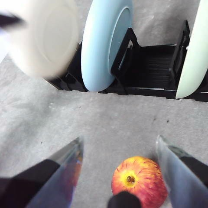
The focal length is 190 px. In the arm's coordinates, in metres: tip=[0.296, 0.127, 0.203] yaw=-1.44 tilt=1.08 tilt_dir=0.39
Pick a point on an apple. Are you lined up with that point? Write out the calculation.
Apple: at (138, 178)
Going straight down, the gripper lands at: (179, 197)
Error right in the picture ~ -0.036 m
Error up in the picture ~ 0.013 m
Picture right, in the arm's axes = (cos(yaw), sin(yaw)) = (cos(-1.44), sin(-1.44)) = (0.130, -0.991)
Picture up, in the arm's axes = (-sin(yaw), cos(yaw)) = (0.991, 0.130)
Move = error right * picture right + error up * picture up = -0.036 * (0.130, -0.991) + 0.013 * (0.991, 0.130) = (0.008, 0.037) m
Goal = tip + move = (0.296, 0.127) + (0.008, 0.037) = (0.304, 0.164) m
Length of the move = sqrt(0.008**2 + 0.037**2) = 0.038 m
Lined up (within 0.02 m)? 0.038 >= 0.02, so no
